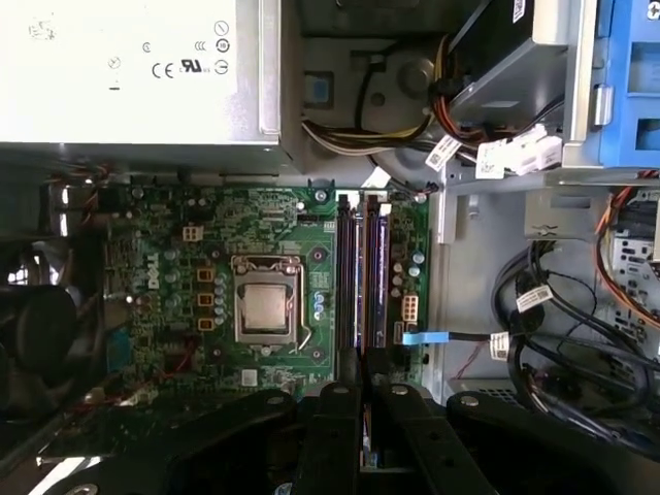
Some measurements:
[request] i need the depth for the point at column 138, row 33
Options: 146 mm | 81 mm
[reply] 146 mm
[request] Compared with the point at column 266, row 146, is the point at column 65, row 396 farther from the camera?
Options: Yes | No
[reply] Yes
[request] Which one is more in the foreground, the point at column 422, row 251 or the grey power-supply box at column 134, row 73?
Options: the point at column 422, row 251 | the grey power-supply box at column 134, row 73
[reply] the grey power-supply box at column 134, row 73
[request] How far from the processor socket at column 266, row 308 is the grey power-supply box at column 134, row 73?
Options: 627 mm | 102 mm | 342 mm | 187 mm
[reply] 187 mm
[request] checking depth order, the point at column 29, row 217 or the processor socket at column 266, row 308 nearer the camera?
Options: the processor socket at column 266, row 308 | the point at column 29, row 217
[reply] the point at column 29, row 217
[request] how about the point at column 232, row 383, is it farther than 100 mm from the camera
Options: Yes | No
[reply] Yes
